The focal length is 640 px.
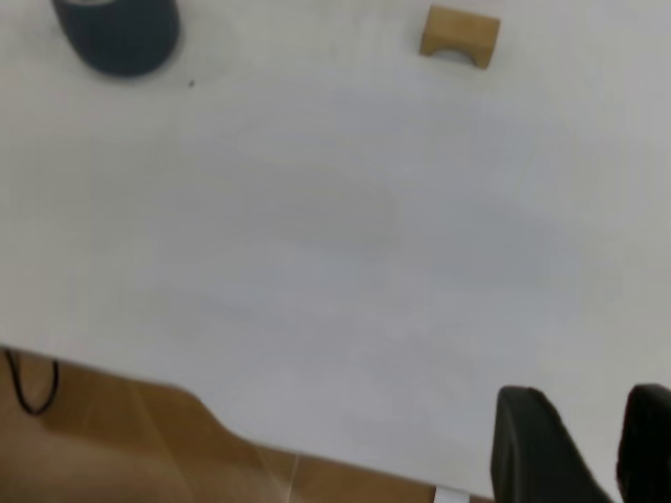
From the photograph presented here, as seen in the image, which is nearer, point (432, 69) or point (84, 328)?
point (84, 328)

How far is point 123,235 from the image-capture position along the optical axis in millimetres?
492

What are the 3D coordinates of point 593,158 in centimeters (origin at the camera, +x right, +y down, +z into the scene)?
(21.3, -8.0, 52.0)

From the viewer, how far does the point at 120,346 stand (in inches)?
18.23

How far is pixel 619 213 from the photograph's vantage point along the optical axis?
504mm

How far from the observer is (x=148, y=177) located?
509mm

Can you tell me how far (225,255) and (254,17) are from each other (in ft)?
0.727

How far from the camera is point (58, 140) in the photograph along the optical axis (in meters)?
0.519

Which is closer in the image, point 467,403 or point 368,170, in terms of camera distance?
point 467,403

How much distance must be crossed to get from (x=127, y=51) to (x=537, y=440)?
19.60 inches

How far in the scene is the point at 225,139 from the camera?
0.522m

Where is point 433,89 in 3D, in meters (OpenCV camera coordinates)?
(0.087, -0.142, 0.540)

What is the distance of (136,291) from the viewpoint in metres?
0.477

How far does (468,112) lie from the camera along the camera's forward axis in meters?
0.534

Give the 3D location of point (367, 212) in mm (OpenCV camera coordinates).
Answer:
(29, -36, 502)

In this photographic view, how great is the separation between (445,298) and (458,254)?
0.123 feet

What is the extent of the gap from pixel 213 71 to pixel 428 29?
0.601 feet

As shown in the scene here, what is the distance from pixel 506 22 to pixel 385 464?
38.8cm

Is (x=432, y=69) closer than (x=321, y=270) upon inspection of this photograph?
No

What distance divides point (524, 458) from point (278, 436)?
0.367 metres

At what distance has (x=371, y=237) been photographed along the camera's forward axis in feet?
1.623
